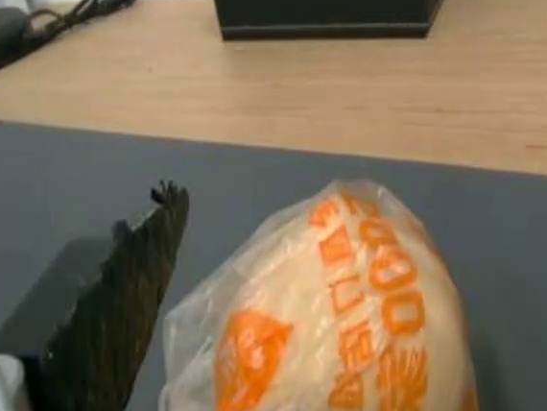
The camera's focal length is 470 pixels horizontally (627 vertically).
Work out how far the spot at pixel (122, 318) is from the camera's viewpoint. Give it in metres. about 0.096m
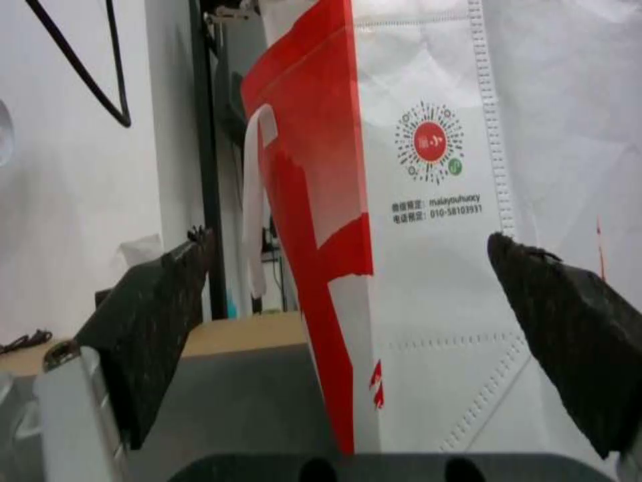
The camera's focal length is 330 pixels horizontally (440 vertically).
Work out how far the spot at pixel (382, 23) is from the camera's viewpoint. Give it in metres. about 0.236m
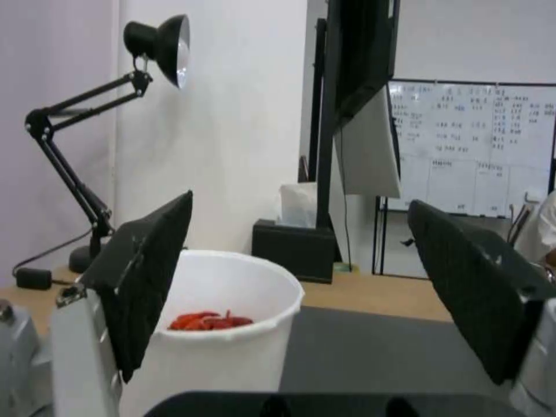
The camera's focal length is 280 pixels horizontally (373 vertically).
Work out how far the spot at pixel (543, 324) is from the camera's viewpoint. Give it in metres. about 0.071m
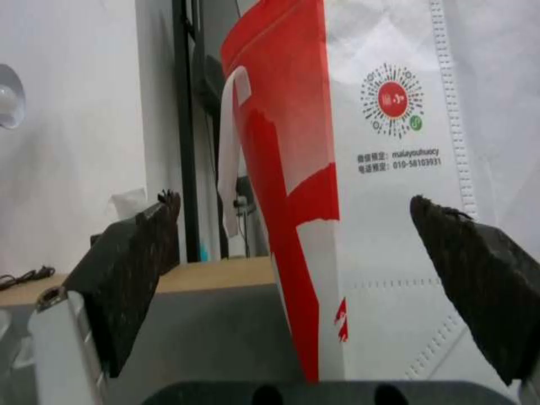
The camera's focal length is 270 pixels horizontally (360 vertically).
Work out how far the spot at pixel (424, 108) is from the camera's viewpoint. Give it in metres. about 0.203m
